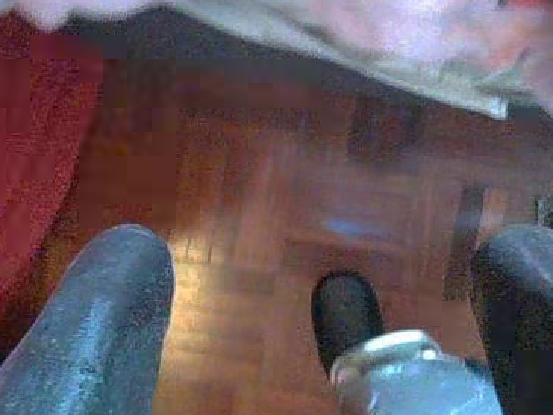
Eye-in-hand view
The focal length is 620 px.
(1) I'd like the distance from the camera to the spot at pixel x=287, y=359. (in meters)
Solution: about 0.640m
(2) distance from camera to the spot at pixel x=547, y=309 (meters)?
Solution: about 0.076m
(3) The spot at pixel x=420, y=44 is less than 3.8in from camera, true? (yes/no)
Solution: no
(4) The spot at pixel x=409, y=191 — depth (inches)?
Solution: about 25.0in
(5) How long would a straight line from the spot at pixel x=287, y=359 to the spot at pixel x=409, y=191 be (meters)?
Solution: about 0.219m
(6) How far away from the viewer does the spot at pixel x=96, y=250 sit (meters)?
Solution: about 0.089m
